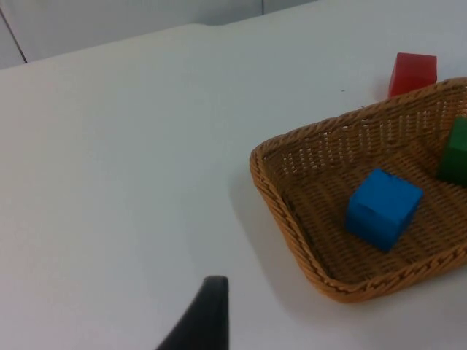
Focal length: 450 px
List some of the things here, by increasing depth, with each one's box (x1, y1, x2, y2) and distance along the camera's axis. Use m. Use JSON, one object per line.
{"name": "blue cube", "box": [345, 168, 423, 252], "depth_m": 0.412}
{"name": "brown wicker basket", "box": [250, 78, 467, 303], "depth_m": 0.499}
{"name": "red cube", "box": [388, 52, 437, 97], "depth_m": 0.553}

